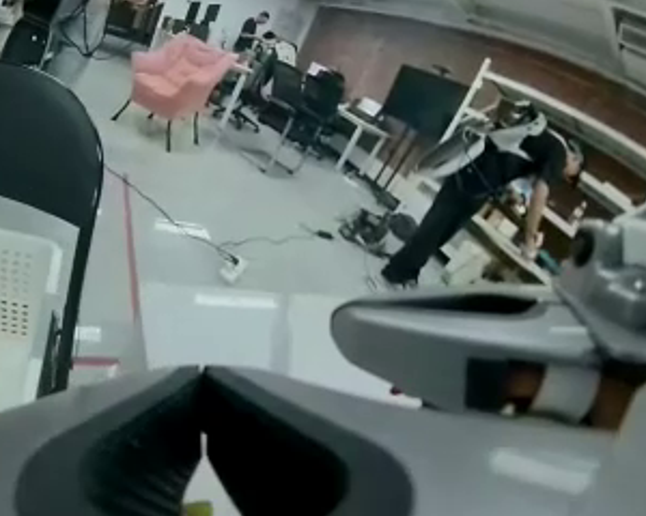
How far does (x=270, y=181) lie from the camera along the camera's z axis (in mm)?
2705

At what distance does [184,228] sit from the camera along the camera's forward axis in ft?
4.963

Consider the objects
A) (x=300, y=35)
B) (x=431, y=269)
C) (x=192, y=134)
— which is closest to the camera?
(x=192, y=134)

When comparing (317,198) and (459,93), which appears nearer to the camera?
(317,198)

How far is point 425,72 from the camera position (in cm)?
380.8

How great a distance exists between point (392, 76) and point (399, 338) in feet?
17.580

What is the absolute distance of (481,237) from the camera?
3414 millimetres

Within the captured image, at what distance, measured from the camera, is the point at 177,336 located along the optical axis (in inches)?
21.12

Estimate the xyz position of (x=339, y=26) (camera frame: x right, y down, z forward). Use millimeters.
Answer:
(589, -4255, 5388)

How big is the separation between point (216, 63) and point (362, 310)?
108.42 inches

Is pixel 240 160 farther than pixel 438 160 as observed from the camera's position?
Yes

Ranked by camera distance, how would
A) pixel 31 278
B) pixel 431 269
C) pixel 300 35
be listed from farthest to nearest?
pixel 300 35 > pixel 431 269 > pixel 31 278

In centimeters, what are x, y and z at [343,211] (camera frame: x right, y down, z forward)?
(19.5, -42.0, 307.5)

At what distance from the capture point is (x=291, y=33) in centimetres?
527.9

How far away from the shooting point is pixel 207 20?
8.768ft

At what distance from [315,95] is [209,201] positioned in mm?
3005

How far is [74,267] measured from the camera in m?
0.354

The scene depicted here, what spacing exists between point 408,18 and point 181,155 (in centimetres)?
441.3

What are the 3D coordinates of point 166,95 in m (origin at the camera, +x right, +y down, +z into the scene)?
(-1.030, -1.143, 1.891)

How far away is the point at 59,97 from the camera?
287 millimetres

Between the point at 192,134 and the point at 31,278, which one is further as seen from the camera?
the point at 192,134

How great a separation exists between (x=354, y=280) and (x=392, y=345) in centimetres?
198.5

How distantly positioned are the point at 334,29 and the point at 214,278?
604.9 cm
